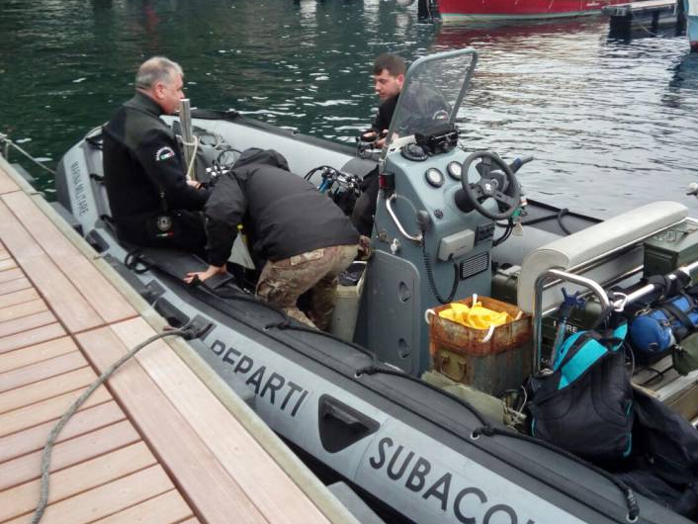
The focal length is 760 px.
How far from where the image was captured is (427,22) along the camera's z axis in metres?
28.3

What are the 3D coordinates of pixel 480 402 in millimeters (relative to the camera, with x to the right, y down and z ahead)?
(681, 723, 3957)

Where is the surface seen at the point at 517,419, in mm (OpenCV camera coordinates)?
(852, 793, 3874)

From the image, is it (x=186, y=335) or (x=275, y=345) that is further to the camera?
(x=275, y=345)

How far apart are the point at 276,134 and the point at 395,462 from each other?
4.91 meters

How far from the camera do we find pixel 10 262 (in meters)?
4.70

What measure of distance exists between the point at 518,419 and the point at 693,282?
1212 millimetres

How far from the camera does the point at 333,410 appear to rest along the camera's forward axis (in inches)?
158

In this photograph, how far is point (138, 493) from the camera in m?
2.73

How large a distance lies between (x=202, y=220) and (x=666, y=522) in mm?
3643

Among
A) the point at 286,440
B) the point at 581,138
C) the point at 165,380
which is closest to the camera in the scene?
the point at 165,380

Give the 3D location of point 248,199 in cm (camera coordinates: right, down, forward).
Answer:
(-62, -39, 472)

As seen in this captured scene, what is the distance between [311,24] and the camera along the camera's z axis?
87.8 ft

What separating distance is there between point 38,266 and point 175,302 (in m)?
0.90

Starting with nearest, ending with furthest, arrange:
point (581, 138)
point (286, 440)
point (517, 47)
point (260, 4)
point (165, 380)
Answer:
point (165, 380) < point (286, 440) < point (581, 138) < point (517, 47) < point (260, 4)

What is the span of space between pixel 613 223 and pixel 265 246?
2016 millimetres

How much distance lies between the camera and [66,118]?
1493 cm

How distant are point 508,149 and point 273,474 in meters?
11.3

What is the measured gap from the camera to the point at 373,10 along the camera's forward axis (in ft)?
101

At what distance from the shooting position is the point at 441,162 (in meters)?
4.61

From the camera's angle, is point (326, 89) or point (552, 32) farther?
point (552, 32)

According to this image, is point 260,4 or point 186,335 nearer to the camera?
point 186,335

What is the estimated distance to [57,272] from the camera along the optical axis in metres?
4.52
